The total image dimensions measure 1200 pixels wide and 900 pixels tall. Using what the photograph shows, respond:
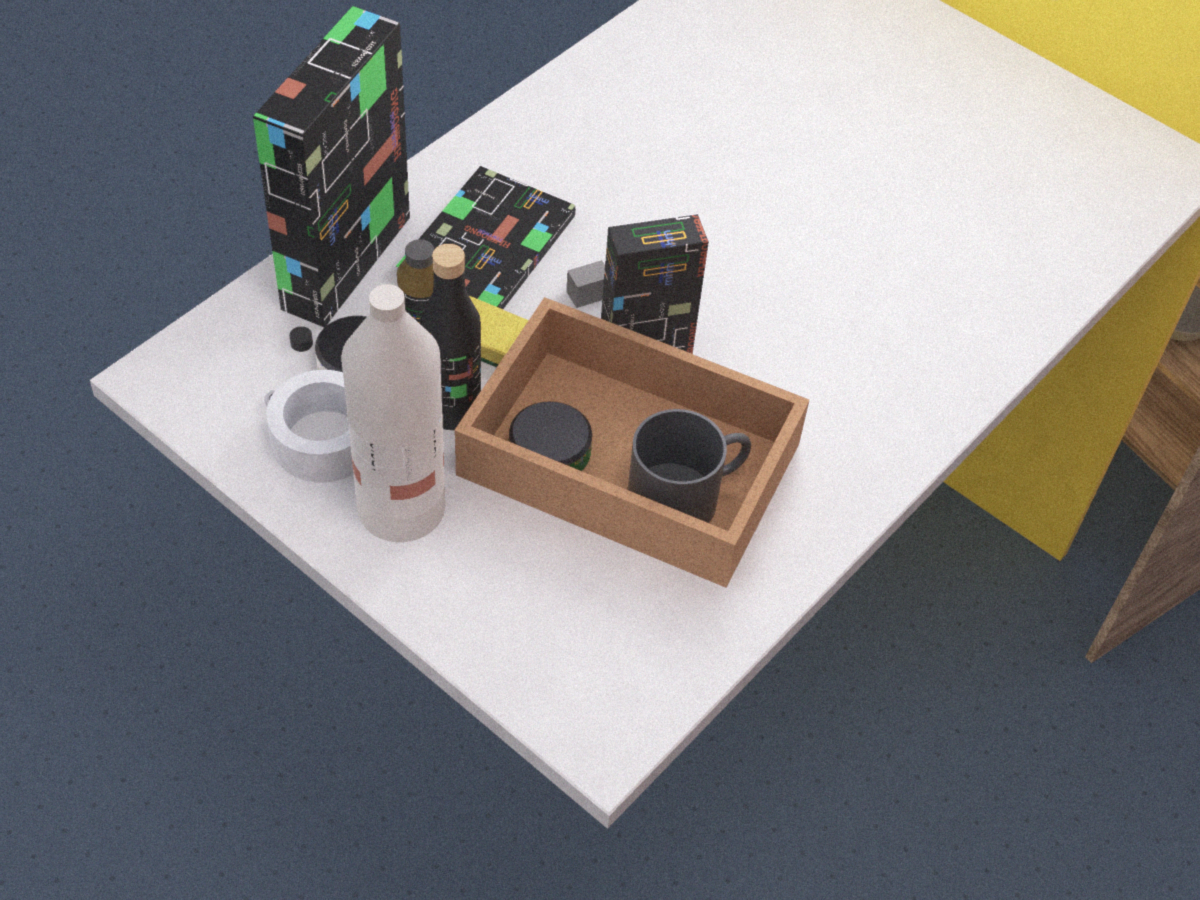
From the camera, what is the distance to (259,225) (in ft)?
10.288

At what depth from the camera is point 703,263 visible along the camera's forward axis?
5.745 ft

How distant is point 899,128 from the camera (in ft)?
6.903

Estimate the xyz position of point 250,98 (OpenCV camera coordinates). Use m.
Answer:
(-0.680, -0.684, 3.340)

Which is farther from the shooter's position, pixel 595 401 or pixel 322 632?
pixel 322 632

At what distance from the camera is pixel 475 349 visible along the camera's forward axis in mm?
1705

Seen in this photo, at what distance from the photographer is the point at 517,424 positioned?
1.747m

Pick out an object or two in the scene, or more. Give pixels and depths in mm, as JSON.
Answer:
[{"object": "block", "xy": [586, 283], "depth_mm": 1875}, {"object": "cap", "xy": [301, 339], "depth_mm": 1832}]

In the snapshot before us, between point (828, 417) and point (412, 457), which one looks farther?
point (828, 417)

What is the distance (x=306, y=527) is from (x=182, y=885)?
2.935ft

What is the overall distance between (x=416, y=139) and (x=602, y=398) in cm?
161.1

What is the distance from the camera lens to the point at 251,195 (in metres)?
3.181

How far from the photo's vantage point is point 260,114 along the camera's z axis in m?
1.653

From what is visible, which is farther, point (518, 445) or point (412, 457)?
point (518, 445)

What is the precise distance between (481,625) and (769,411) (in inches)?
14.70

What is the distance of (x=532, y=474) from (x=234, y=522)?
1.174 m

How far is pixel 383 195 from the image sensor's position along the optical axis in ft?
6.146

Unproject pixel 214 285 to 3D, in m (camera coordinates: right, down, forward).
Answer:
(-0.683, -0.292, 3.042)
